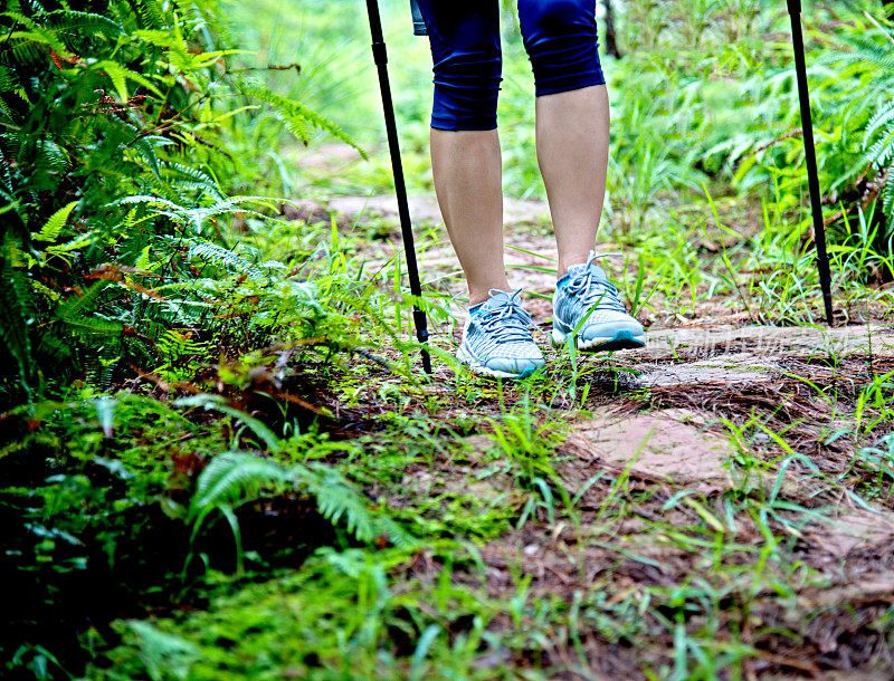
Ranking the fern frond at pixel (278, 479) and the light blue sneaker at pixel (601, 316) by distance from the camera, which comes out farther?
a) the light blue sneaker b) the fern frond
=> a
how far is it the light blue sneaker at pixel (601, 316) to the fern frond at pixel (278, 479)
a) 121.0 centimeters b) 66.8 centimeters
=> b
